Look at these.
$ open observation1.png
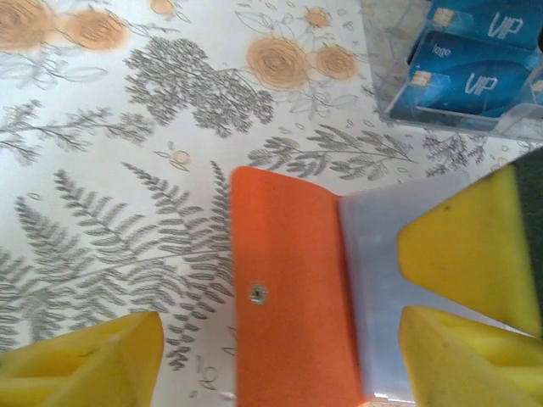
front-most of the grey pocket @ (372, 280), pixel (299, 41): the grey pocket @ (372, 280)
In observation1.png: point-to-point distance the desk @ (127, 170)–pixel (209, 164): 4.0 cm
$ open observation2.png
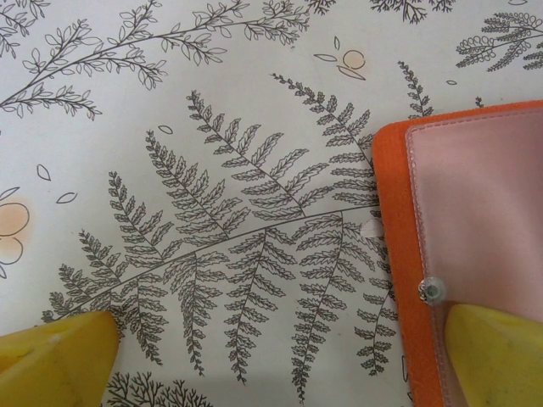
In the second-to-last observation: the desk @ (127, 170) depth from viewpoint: 16.3 cm
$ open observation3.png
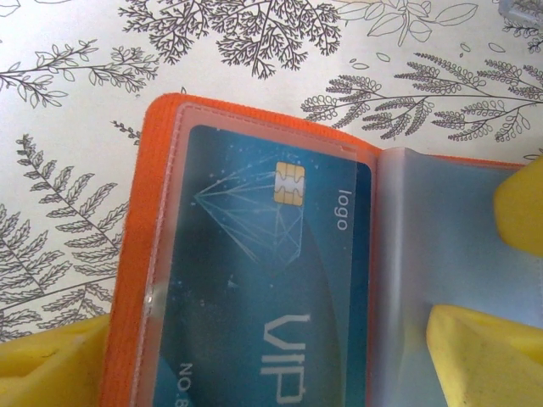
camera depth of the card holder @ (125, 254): 7.4 cm
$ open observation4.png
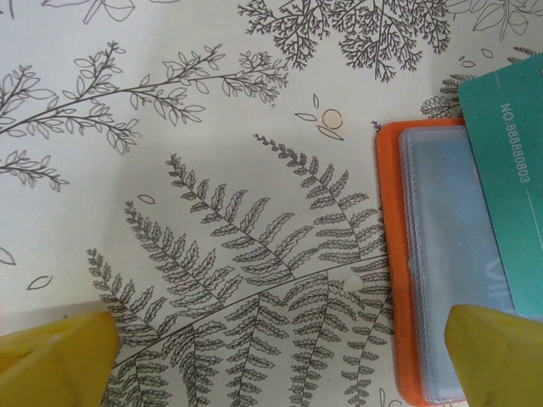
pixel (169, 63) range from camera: 10.7 cm
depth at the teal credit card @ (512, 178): 10.8 cm
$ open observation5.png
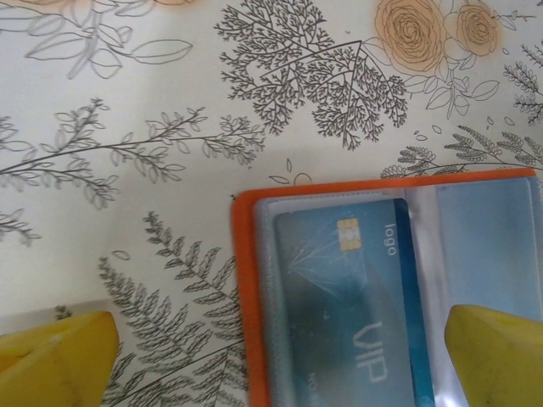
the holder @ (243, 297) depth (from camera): 11.5 cm
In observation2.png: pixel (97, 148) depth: 11.0 cm
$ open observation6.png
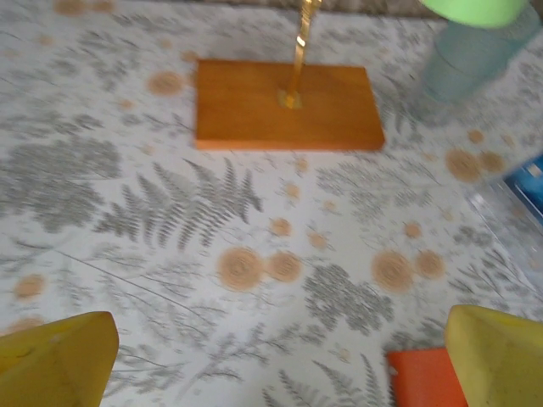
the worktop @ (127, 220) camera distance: 30.9 cm
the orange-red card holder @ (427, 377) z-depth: 26.6 cm
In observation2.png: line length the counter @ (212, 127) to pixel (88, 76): 4.8 cm
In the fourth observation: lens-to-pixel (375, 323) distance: 11.6 cm
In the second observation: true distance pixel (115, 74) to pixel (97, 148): 2.7 cm
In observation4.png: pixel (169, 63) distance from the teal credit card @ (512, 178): 11.9 cm
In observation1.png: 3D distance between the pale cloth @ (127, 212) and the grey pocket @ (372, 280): 12.0 cm
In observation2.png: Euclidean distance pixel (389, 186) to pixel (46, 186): 11.1 cm
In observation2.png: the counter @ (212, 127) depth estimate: 11.0 cm
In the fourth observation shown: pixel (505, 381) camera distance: 7.1 cm
